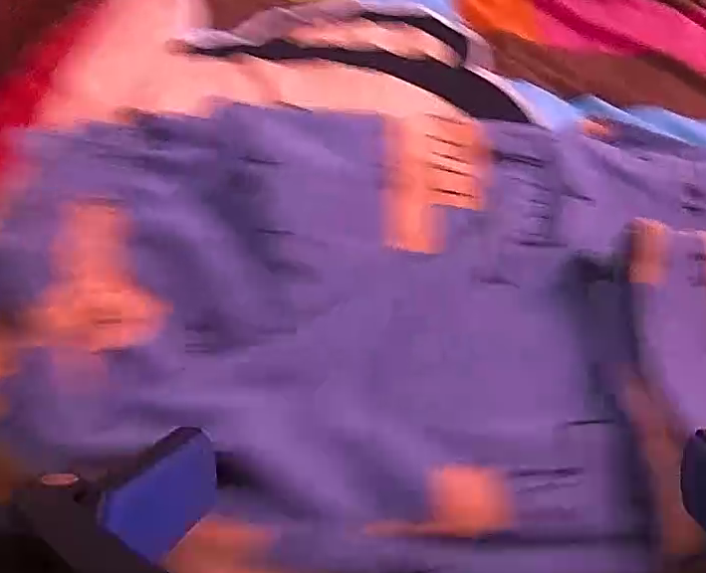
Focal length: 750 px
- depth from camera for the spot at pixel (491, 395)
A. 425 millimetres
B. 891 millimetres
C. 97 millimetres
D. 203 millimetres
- D
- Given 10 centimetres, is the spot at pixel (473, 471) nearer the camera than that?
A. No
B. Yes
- A
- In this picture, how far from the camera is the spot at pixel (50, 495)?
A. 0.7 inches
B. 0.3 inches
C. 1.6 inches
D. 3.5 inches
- D
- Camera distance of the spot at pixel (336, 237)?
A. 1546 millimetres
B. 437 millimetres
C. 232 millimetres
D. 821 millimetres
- C
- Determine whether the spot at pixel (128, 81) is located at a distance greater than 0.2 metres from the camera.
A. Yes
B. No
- A
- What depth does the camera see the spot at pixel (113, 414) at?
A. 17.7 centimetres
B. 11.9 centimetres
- A
